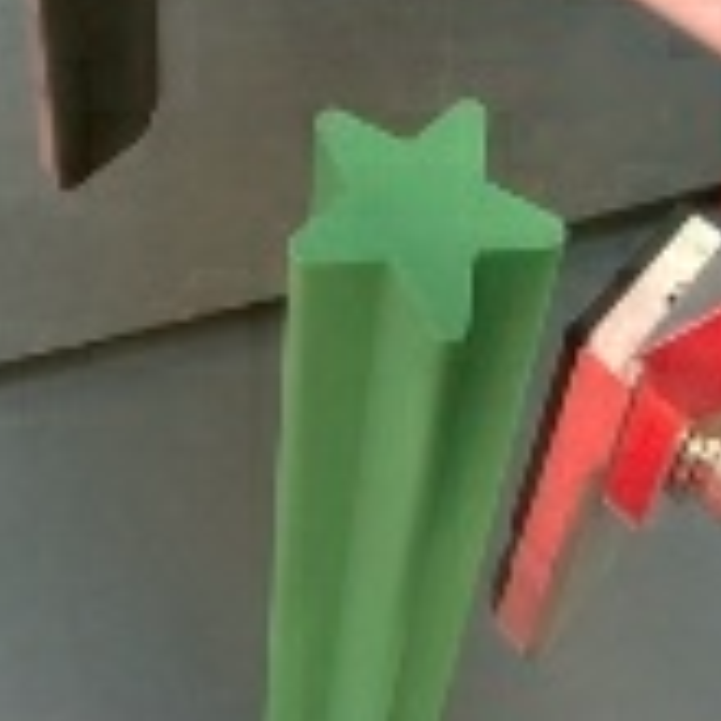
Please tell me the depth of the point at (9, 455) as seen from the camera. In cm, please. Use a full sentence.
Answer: Looking through the camera, the point at (9, 455) is about 29.4 centimetres away.
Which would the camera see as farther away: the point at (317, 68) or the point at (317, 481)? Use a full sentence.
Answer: Of the two, the point at (317, 68) and the point at (317, 481), the farther is the point at (317, 68).
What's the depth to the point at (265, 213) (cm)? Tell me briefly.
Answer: The point at (265, 213) sits 32.5 centimetres from the camera.
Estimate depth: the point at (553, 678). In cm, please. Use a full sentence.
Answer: From where the picture was taken, the point at (553, 678) is about 27.4 centimetres away.
